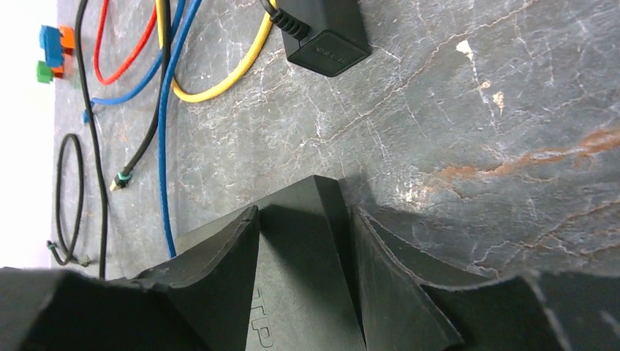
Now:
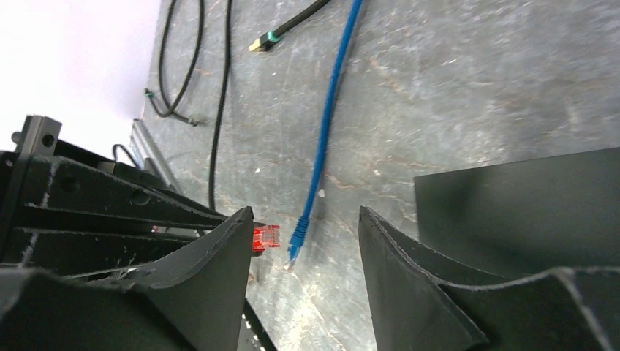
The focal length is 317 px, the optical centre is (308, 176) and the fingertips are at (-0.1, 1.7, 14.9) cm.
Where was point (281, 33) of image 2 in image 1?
[128, 172]
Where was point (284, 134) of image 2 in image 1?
[147, 254]
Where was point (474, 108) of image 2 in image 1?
[231, 203]
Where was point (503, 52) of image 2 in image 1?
[234, 162]
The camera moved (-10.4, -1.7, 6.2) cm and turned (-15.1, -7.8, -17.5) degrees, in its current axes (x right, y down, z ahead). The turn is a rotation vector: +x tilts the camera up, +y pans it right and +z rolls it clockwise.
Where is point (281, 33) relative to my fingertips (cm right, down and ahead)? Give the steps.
In image 1: (128, 172)
Lens distortion: small
Corrected for the turn = (128, 172) rotated by (15.1, 7.8, 17.5) degrees = (194, 42)
Disparity in x = 194 - 281 = -87 px
Pixels from centre = 194 - 308 = -114 px
Depth = (focal length * move right - pixels from centre * move ahead) / disparity = (317 * (-10.4) - (-114) * 6.2) / (-87) = (-3296.8 - (-706.8)) / (-87) = -2590 / (-87) = 29.8 cm
Right of the camera ~ -2.5 cm
Down from the camera ~ -13.6 cm
Offset = (right, down, depth) - fingertips = (-2.5, -13.6, 29.8) - (-0.1, 1.7, 14.9) = (-2.4, -15.3, 14.9) cm
Between the fingers? no
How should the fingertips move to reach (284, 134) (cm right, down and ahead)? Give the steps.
In image 1: (147, 254)
Lens distortion: small
Corrected for the turn = (147, 254) rotated by (15.1, 7.8, 17.5) degrees = (197, 126)
Disparity in x = 197 - 284 = -87 px
Pixels from centre = 197 - 308 = -111 px
Depth = (focal length * move right - pixels from centre * move ahead) / disparity = (317 * (-10.4) - (-111) * 6.2) / (-87) = (-3296.8 - (-688.2)) / (-87) = -2608.6 / (-87) = 30.0 cm
Right of the camera = (x - centre x) * depth / focal length = (284 - 308) * 30.0 / 317 = -2.3 cm
Down from the camera = (y - centre y) * depth / focal length = (134 - 176) * 30.0 / 317 = -4.0 cm
Offset = (right, down, depth) - fingertips = (-2.3, -4.0, 30.0) - (-0.1, 1.7, 14.9) = (-2.2, -5.7, 15.1) cm
Between the fingers? no
